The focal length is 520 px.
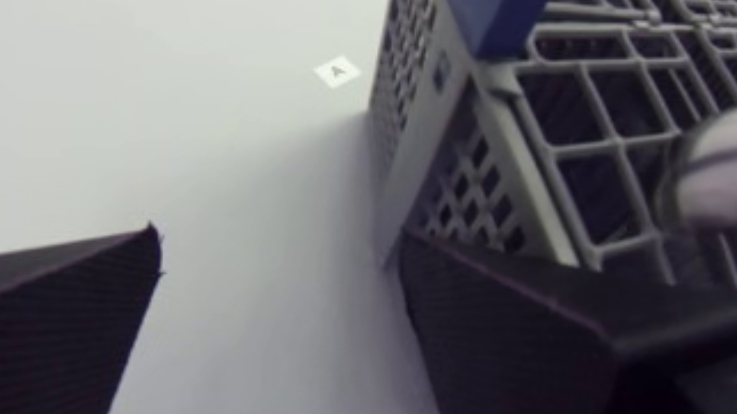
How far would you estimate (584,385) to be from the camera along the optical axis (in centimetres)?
5.1

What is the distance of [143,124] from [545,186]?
182 millimetres

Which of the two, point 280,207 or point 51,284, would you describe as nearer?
point 51,284

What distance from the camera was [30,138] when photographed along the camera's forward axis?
20.0 centimetres

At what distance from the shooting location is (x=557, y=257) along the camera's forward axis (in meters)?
0.083

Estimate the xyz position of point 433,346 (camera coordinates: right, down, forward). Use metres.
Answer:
(0.013, 0.027, 0.096)

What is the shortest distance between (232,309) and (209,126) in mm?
84

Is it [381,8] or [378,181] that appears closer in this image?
[378,181]

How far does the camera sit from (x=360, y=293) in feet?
0.643

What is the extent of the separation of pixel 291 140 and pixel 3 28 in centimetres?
18.2

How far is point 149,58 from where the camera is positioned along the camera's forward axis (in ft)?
0.758

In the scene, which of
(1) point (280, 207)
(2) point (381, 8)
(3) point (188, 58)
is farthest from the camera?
(2) point (381, 8)

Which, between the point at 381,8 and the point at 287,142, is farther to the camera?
the point at 381,8

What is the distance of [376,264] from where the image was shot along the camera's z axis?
0.664 feet

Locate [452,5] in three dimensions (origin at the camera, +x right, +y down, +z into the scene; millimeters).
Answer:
(19, -43, 106)

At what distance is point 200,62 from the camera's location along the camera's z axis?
9.20 inches

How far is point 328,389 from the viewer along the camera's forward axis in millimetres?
178

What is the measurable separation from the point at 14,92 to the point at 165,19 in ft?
0.294

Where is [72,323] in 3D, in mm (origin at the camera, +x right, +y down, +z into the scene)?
(-45, 20, 71)

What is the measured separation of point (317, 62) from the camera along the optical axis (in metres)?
0.244

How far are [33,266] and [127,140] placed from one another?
0.524 feet

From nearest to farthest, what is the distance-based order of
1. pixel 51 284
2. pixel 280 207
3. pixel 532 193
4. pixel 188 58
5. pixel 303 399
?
1. pixel 51 284
2. pixel 532 193
3. pixel 303 399
4. pixel 280 207
5. pixel 188 58

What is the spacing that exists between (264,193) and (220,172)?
0.068 feet
